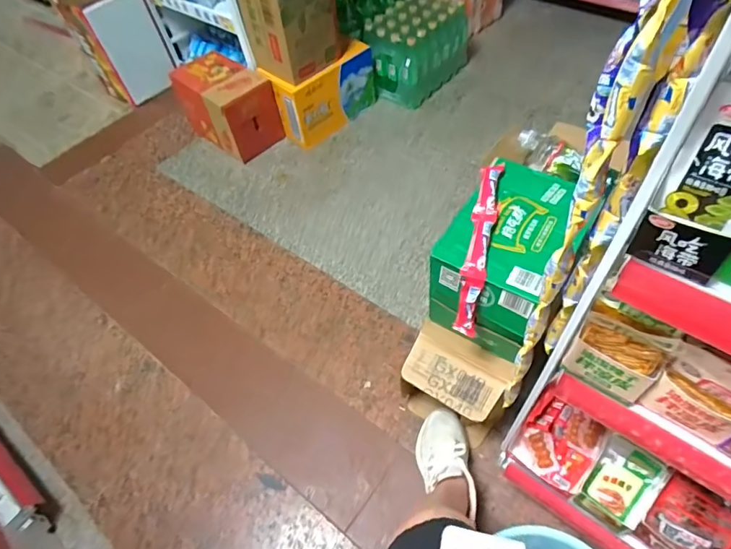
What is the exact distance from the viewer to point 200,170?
1.554 metres

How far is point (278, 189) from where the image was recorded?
1438 mm

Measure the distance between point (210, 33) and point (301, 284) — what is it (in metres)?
1.184

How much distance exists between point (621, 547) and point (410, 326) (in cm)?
59.3

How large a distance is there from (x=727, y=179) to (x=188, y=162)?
153.7 cm

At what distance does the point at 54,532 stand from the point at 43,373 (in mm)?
413

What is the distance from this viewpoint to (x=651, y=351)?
1.634ft

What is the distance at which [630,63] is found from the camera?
1.063 ft

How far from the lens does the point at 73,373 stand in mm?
1183

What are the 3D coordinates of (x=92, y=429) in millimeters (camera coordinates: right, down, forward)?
(-609, 347, 1051)

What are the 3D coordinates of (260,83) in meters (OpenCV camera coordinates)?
(-0.324, -0.589, 1.430)

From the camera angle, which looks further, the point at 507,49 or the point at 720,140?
the point at 507,49

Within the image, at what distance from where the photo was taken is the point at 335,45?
1419mm

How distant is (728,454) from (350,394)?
70.0 centimetres

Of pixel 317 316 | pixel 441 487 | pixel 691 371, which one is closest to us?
pixel 691 371

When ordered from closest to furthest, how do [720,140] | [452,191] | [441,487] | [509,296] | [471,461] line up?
[720,140]
[509,296]
[441,487]
[471,461]
[452,191]

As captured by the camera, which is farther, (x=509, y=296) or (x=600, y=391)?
(x=509, y=296)

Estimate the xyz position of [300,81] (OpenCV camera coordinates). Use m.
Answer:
(-0.197, -0.587, 1.405)

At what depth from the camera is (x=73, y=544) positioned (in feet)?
2.961

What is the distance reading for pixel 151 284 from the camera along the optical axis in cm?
120.0

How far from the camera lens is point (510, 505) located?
88.7 centimetres

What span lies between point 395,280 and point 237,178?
2.236ft

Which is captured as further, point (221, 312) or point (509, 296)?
point (221, 312)
